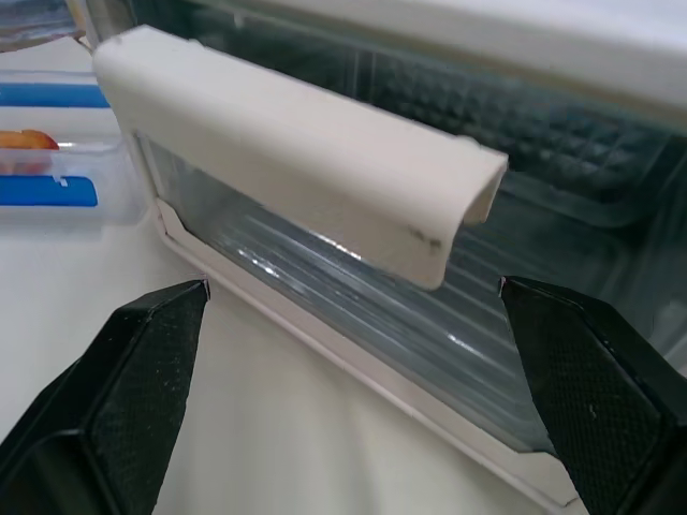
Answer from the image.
Does pixel [502, 475] or pixel [105, 158] sit farther from the camera?
pixel [105, 158]

Estimate the camera's range to pixel [304, 119]. Measure in m. No need to be exact. Just the number.
0.10

depth of pixel [389, 38]
Measure in m. No need to be exact. Just the number.
0.11

whats closer to the camera pixel [333, 279] or pixel [564, 88]
pixel [564, 88]

